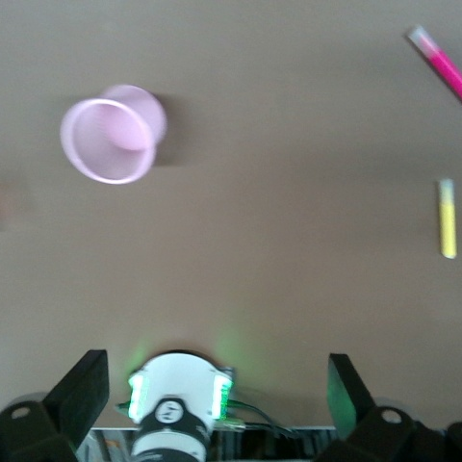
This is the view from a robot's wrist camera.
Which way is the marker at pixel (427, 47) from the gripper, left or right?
right
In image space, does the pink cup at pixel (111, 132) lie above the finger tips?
yes
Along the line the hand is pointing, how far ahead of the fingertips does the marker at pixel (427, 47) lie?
11.0 inches
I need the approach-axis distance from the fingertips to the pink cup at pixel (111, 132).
12.5 inches
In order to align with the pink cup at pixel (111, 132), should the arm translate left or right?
left
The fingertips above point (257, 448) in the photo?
yes
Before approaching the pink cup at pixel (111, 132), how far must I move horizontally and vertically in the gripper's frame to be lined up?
6.0 inches left, 6.4 inches up
